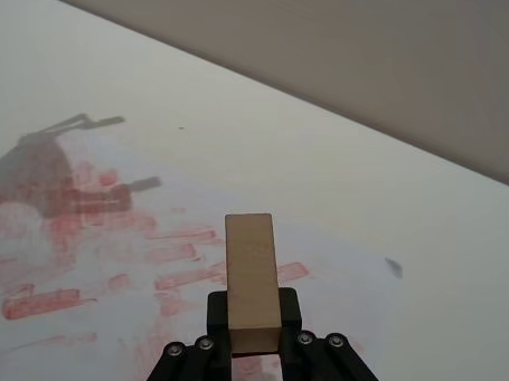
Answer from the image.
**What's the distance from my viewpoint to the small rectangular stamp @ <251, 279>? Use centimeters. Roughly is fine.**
16 centimeters

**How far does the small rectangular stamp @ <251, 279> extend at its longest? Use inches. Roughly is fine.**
2 inches

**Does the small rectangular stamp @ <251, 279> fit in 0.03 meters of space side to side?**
Yes

